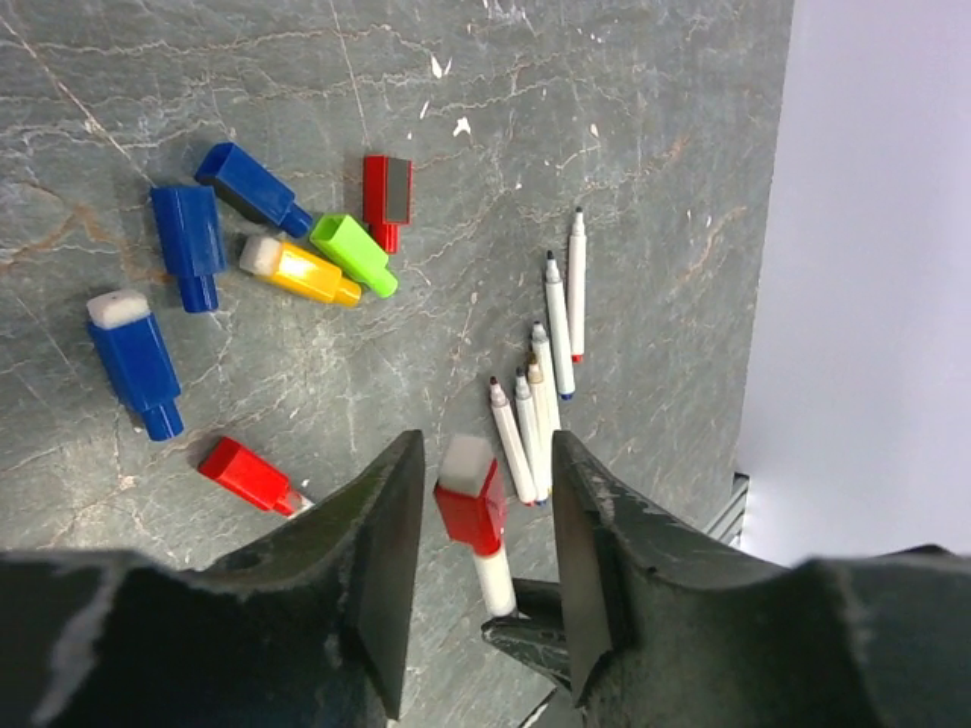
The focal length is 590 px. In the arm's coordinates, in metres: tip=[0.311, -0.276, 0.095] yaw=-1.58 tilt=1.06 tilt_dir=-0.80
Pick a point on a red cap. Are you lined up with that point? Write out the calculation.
Red cap: pixel (234, 466)
Going straight down, the gripper lands at: (287, 387)
Gap right in the picture ≈ -0.027 m
Gap up in the picture ≈ -0.017 m
Picture right, in the arm's axes = (cos(yaw), sin(yaw)) = (cos(-1.58), sin(-1.58)) = (-0.009, -1.000)
Picture up, in the arm's axes = (-sin(yaw), cos(yaw)) = (1.000, -0.009)
Move = gap right × picture right + gap up × picture up = -0.027 × (-0.009, -1.000) + (-0.017) × (1.000, -0.009) = (-0.017, 0.027) m
New position = tip + move = (0.311, -0.276) + (-0.017, 0.027) = (0.294, -0.249) m
Length of the move = √((-0.017)² + 0.027²) = 0.032 m
Lined up (within 0.02 m)? 0.032 ≥ 0.02, so no
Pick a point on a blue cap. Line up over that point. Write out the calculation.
Blue cap: pixel (187, 219)
Going straight down, the gripper lands at: (287, 387)
Gap right in the picture ≈ -0.035 m
Gap up in the picture ≈ 0.055 m
Picture right, in the arm's axes = (cos(yaw), sin(yaw)) = (cos(-1.58), sin(-1.58)) = (-0.009, -1.000)
Picture up, in the arm's axes = (-sin(yaw), cos(yaw)) = (1.000, -0.009)
Move = gap right × picture right + gap up × picture up = -0.035 × (-0.009, -1.000) + 0.055 × (1.000, -0.009) = (0.055, 0.035) m
New position = tip + move = (0.311, -0.276) + (0.055, 0.035) = (0.366, -0.241) m
Length of the move = √(0.055² + 0.035²) = 0.065 m
Lined up to begin with (within 0.02 m)? 0.065 ≥ 0.02, so no
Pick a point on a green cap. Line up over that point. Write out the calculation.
Green cap: pixel (339, 235)
Going straight down, the gripper lands at: (287, 387)
Gap right in the picture ≈ 0.014 m
Gap up in the picture ≈ 0.050 m
Picture right, in the arm's axes = (cos(yaw), sin(yaw)) = (cos(-1.58), sin(-1.58)) = (-0.009, -1.000)
Picture up, in the arm's axes = (-sin(yaw), cos(yaw)) = (1.000, -0.009)
Move = gap right × picture right + gap up × picture up = 0.014 × (-0.009, -1.000) + 0.050 × (1.000, -0.009) = (0.050, -0.014) m
New position = tip + move = (0.311, -0.276) + (0.050, -0.014) = (0.361, -0.290) m
Length of the move = √(0.050² + (-0.014)²) = 0.052 m
Lined up to begin with (within 0.02 m)? 0.052 ≥ 0.02, so no
